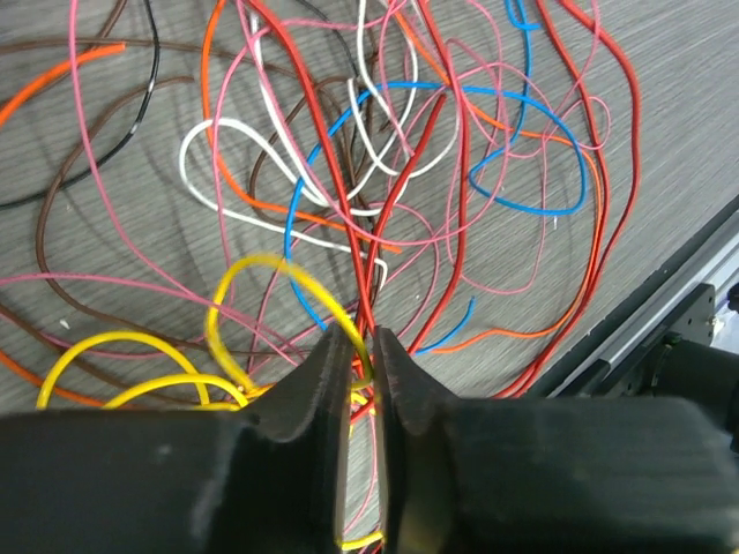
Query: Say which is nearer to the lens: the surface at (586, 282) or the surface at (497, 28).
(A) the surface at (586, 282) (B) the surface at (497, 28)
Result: B
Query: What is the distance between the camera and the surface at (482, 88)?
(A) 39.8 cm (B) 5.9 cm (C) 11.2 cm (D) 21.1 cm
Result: D
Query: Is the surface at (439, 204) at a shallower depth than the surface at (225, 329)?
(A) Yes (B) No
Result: B
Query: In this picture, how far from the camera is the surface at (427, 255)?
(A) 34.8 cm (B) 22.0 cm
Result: B
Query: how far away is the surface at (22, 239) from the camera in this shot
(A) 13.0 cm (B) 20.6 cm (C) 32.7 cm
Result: A
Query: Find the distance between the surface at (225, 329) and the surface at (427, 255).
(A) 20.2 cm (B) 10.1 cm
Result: B
